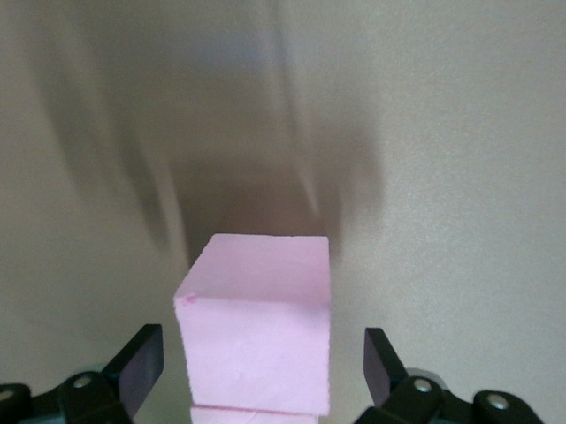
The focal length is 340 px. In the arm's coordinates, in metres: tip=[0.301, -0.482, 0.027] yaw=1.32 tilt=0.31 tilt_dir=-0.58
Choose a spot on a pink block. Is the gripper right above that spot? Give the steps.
Pink block: at (252, 299)
Going straight down, the gripper lands at: (264, 345)
Error right in the picture ~ 0.000 m
Error up in the picture ~ 0.039 m
Picture right, in the arm's axes = (cos(yaw), sin(yaw)) = (cos(1.32), sin(1.32)) = (0.248, 0.969)
Picture up, in the arm's axes = (-sin(yaw), cos(yaw)) = (-0.969, 0.248)
Move = error right * picture right + error up * picture up = 0.000 * (0.248, 0.969) + 0.039 * (-0.969, 0.248) = (-0.038, 0.010) m
New position = tip + move = (0.301, -0.482) + (-0.038, 0.010) = (0.263, -0.472) m
Distance to move = sqrt((-0.038)**2 + 0.010**2) = 0.039 m
Lined up (within 0.02 m)? 0.039 >= 0.02, so no
